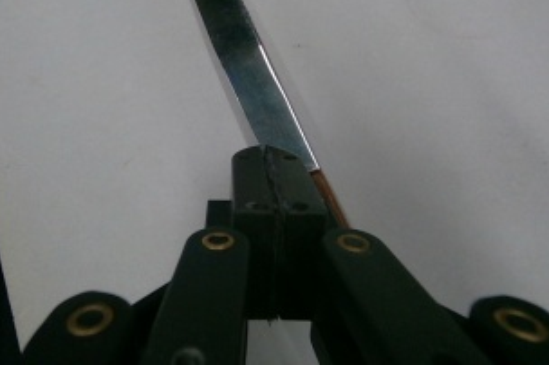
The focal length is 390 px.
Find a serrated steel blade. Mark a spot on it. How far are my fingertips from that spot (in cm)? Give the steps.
Where the fingertips would meet: pixel (254, 171), depth ≈ 11.2 cm
Serrated steel blade: pixel (239, 47), depth ≈ 12.8 cm
Ahead = object depth - fingertip depth = 12.8 - 11.2 = 1.6 cm
Right of the fingertips ≈ -0.4 cm
Down from the fingertips ≈ -3.9 cm
Straight-line distance = √(ahead² + right² + down²) = √(1.6² + (-0.4)² + (-3.9)²) = 4.2 cm
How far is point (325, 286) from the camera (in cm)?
6.7
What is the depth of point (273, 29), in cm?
13.2
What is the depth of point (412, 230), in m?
0.106
